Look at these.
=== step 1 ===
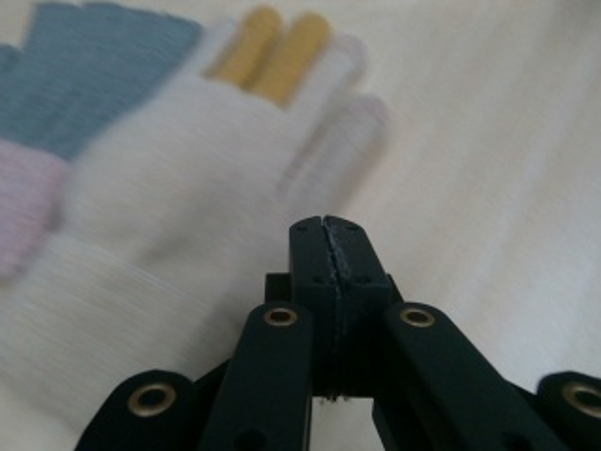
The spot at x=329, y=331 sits seventy-eight millimetres from the camera.
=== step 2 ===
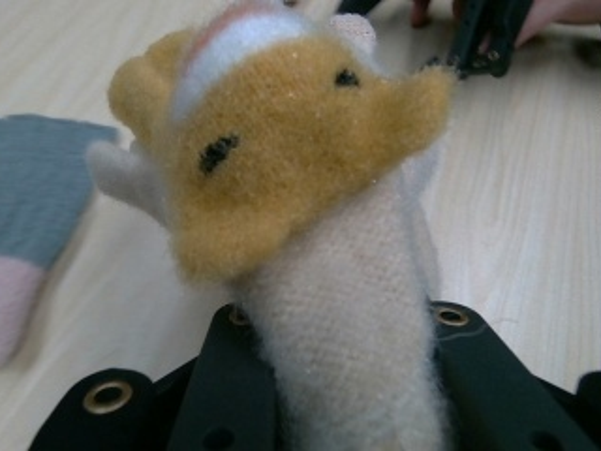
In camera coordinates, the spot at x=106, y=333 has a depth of two hundred three millimetres.
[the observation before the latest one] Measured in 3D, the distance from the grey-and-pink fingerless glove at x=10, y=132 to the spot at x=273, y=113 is one hundred eleven millimetres.
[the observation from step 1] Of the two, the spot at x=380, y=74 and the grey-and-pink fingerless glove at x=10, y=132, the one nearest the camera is the grey-and-pink fingerless glove at x=10, y=132.
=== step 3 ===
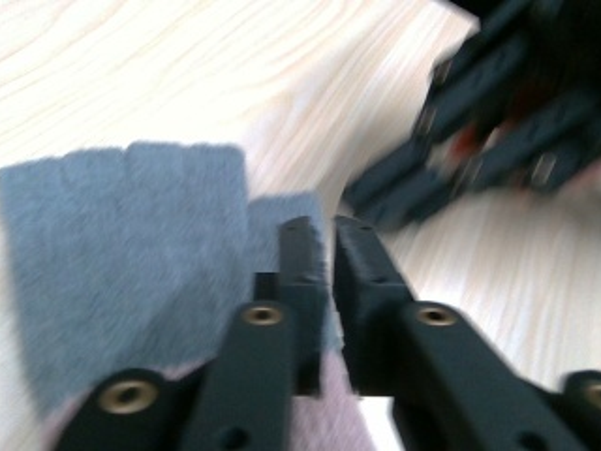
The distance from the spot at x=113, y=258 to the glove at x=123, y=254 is four millimetres.
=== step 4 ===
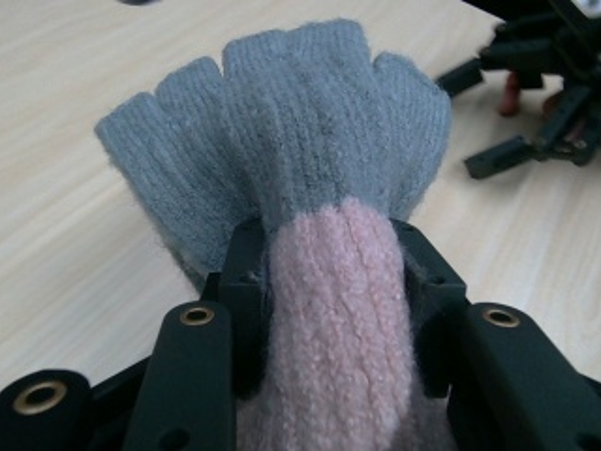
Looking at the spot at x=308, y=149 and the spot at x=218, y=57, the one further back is the spot at x=218, y=57.
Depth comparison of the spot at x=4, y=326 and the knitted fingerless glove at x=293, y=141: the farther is the spot at x=4, y=326.
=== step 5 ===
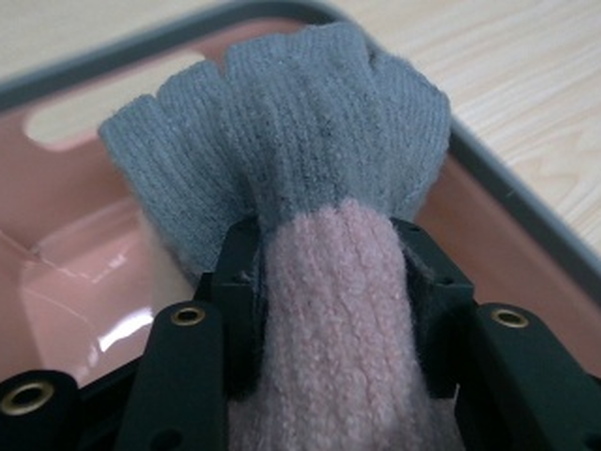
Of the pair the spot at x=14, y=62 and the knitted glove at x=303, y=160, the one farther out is the spot at x=14, y=62.
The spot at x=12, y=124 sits one hundred fifty-three millimetres from the camera.
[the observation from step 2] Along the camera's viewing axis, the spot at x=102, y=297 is two hundred ten millimetres out.
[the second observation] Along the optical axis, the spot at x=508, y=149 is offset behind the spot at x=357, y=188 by two hundred twelve millimetres.
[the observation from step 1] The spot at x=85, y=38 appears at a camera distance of two hundred two millimetres.
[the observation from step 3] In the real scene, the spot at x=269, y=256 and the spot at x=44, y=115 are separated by one hundred twenty-three millimetres, point to point.
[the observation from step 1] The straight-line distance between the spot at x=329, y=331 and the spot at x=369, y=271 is fourteen millimetres.
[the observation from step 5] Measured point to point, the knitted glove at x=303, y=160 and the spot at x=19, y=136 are one hundred thirty-one millimetres apart.
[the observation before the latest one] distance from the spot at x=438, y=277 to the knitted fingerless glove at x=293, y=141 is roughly forty-three millimetres
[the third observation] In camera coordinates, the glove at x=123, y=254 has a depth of one hundred fifty-nine millimetres.
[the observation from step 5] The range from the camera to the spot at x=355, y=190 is ninety-three millimetres.
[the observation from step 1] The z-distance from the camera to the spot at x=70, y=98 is one hundred seventy-eight millimetres.
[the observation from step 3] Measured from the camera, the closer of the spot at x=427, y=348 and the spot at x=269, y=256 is the spot at x=427, y=348.
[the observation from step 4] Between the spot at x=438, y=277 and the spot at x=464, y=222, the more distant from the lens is the spot at x=464, y=222.
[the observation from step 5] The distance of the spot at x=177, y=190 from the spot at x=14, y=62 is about two hundred forty-five millimetres.
